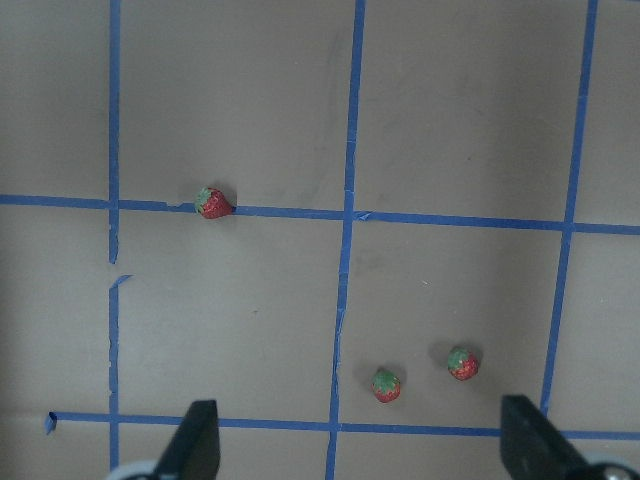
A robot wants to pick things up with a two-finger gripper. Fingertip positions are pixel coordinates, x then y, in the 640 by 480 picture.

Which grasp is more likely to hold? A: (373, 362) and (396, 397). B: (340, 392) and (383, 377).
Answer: A

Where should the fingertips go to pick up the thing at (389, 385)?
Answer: [[362, 388], [405, 373]]

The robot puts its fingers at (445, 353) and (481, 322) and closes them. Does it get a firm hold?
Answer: No

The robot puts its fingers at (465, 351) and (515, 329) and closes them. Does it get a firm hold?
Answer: No

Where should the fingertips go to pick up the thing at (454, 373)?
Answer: [[440, 374], [477, 345]]

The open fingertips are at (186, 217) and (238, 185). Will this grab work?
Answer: Yes

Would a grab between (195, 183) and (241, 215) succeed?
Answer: Yes

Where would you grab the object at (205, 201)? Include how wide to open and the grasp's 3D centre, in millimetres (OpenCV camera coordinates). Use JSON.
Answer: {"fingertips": [[207, 177], [222, 227]], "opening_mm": 53, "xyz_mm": [-109, -40, 475]}

